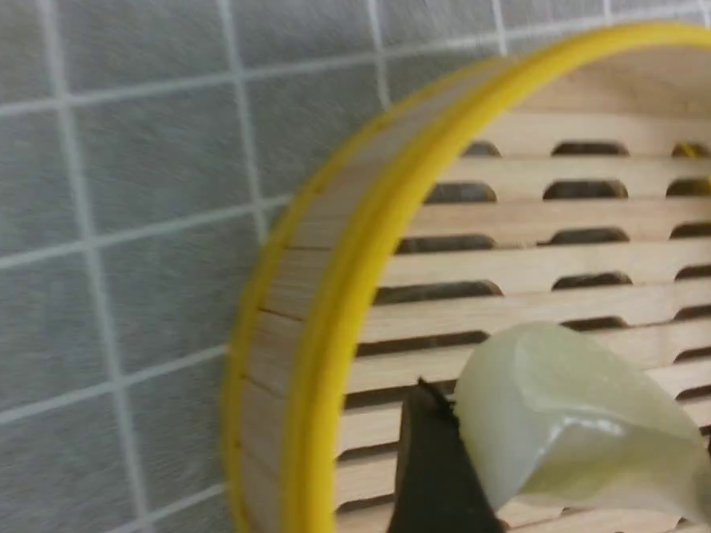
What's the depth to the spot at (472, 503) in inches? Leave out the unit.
3.4
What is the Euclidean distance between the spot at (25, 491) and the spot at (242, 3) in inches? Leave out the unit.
6.0
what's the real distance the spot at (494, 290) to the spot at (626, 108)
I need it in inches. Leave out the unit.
3.1
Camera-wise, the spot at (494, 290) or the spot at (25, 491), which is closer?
spot at (25, 491)
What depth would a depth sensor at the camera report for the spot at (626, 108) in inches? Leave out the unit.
9.5
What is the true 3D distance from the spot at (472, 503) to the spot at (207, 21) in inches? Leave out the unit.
6.7
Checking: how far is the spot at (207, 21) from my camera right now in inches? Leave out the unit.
8.3
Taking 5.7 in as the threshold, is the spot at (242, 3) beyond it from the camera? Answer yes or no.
yes
